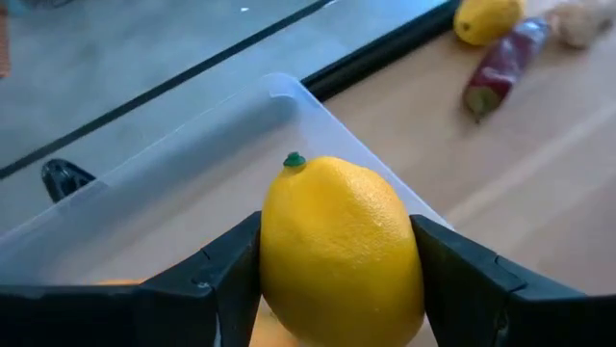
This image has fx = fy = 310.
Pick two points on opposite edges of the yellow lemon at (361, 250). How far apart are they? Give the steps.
Actual size: about 4.5 cm
Edges: (260, 250), (417, 250)
Size in the image = 417 - 260 = 157 px
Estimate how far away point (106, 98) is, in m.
1.680
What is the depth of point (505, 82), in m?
0.242
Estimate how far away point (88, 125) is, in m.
1.538
